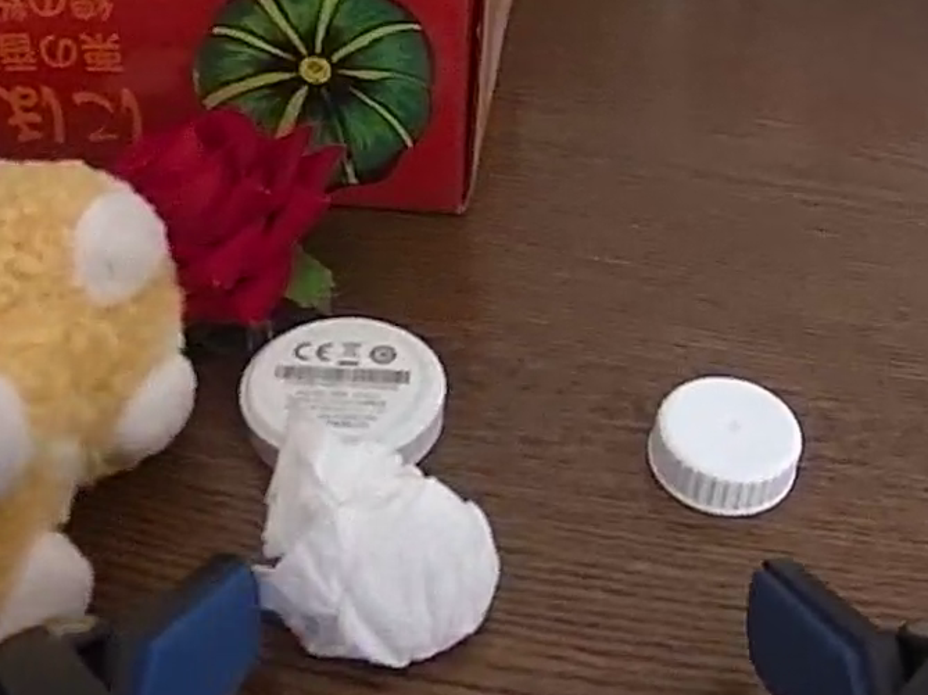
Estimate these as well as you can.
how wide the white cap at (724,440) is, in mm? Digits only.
30

